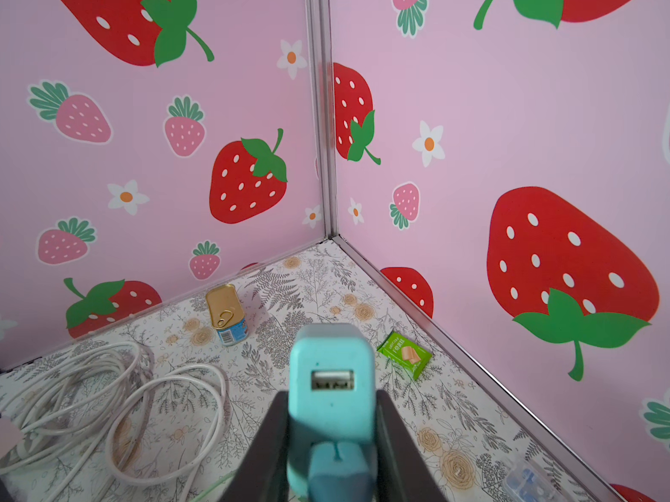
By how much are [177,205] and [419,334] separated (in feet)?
1.699

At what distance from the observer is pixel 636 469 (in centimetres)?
32.6

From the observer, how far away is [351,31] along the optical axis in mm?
494

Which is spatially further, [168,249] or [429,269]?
[168,249]

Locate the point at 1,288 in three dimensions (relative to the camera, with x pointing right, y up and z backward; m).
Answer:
(-0.570, -0.061, -0.485)

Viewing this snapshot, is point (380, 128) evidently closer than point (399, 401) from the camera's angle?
No

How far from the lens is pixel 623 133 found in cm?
25.1

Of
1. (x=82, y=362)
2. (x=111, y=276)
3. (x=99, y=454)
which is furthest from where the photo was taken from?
(x=111, y=276)

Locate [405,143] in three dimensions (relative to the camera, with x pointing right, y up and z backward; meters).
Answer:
(0.117, 0.167, -0.473)

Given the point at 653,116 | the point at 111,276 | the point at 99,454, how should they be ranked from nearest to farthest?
1. the point at 653,116
2. the point at 99,454
3. the point at 111,276

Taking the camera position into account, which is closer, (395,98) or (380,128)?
(395,98)

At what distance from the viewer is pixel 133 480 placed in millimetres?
358

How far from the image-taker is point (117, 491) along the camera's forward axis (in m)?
0.358

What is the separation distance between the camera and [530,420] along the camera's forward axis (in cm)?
40.6

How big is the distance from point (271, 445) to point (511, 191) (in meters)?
0.383

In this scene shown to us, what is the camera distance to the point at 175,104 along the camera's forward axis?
489 mm

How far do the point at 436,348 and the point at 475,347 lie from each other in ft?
0.207

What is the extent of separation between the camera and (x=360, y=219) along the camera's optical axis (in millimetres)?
669

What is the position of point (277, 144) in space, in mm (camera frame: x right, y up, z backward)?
(-125, 216, -616)

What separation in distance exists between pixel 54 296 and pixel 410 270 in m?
0.675

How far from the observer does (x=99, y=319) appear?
594 millimetres

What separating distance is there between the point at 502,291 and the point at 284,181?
0.483 m

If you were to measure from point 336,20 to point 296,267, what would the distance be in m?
0.462
